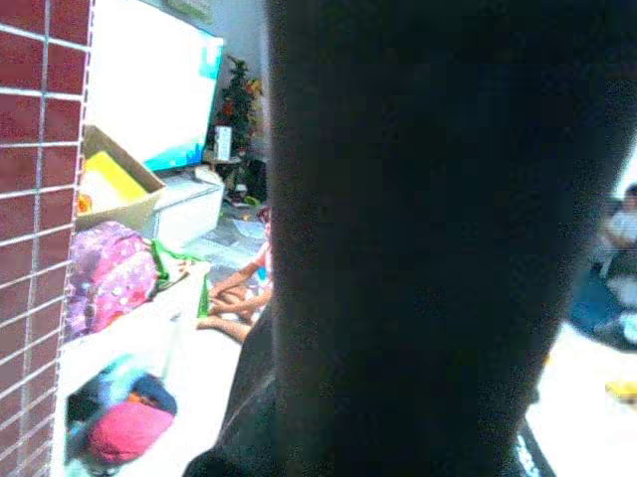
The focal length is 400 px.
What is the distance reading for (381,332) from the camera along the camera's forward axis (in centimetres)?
8.0

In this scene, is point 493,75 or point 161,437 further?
point 161,437

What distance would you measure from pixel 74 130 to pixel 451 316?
1.530 feet

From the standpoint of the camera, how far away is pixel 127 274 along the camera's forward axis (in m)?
0.76

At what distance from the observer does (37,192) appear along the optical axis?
0.41m

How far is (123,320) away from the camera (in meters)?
0.77

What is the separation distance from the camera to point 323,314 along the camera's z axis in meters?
0.08

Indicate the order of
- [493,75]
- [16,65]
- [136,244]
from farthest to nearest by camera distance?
[136,244]
[16,65]
[493,75]

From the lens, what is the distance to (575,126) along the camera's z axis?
0.222ft

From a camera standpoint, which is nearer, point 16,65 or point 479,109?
point 479,109

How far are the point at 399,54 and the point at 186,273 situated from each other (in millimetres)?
973

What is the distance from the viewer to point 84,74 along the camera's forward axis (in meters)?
0.41

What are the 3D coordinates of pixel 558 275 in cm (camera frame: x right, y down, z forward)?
(4.6, 0.8, 7.7)

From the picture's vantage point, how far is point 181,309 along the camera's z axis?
0.99 meters

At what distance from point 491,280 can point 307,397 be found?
4.7cm

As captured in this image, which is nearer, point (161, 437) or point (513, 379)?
point (513, 379)

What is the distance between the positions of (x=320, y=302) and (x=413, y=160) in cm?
3.3

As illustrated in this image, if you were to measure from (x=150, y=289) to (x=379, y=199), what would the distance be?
856 mm

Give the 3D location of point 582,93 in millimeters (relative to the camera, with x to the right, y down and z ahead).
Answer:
(43, -23, 67)

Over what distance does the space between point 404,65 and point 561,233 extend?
0.04 meters

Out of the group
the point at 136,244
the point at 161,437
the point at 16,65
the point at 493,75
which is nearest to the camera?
the point at 493,75

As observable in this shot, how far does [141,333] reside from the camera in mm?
829

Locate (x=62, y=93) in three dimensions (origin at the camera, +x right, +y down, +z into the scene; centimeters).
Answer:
(-25.2, -13.8, 39.5)
